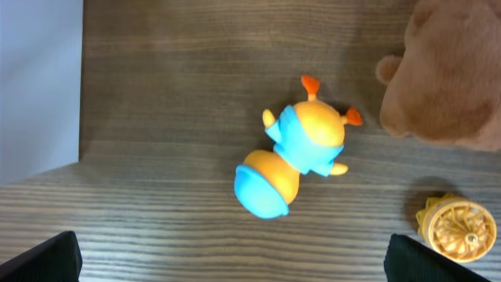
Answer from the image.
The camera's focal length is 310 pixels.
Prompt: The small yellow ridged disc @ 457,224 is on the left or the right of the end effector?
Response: right

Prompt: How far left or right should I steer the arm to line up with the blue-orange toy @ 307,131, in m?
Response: 0.051 right

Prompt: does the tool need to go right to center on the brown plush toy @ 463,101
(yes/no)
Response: yes

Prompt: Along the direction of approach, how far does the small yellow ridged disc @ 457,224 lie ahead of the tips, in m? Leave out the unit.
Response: 0.119

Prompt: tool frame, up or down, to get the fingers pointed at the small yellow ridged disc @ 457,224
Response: down

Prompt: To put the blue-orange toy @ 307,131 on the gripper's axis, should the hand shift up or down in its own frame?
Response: down

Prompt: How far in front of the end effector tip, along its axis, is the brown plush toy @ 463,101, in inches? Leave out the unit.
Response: 4.1

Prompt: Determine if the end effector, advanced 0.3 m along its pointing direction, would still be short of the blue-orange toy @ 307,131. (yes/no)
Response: no

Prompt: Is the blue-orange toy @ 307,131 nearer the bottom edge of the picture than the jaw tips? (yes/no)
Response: no

